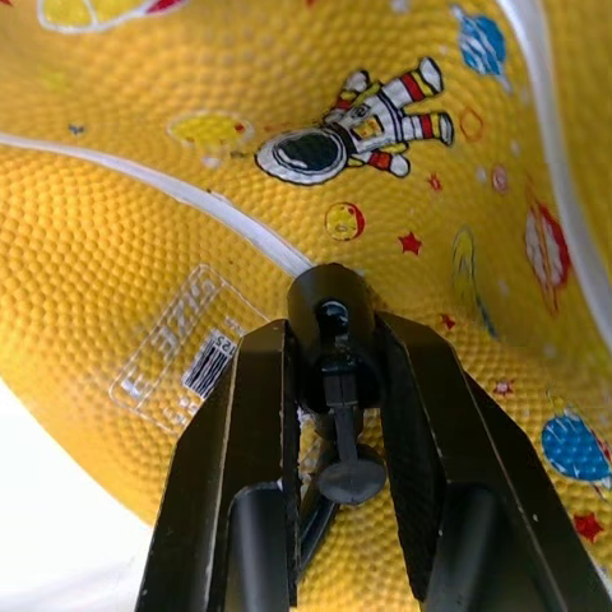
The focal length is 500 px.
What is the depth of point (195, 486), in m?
0.06
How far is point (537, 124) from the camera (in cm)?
6.3
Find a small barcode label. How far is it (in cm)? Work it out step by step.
Location: (218, 349)
Edge pixels: (193, 390), (226, 335)
Span in the image = sqrt((226 - 193)^2 + (390 - 335)^2) = 64 px
Physical span: about 1.3 cm
Distance from the camera = focal length * physical span / span in the image = 500 * 1.3 / 64 = 10.2 cm
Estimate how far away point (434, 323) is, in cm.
10.4
